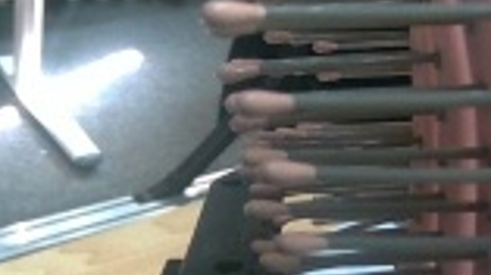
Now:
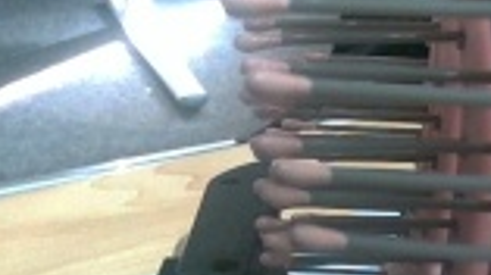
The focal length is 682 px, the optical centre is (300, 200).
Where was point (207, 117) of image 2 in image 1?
[103, 175]
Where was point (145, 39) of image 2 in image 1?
[37, 101]
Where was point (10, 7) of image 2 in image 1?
out of view
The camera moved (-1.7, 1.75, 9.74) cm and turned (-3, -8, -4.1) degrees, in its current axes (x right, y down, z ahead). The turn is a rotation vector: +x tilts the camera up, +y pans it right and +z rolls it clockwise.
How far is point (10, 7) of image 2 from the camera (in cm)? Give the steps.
In image 1: out of view, so can't triangulate
Depth ≈ 164.9 cm
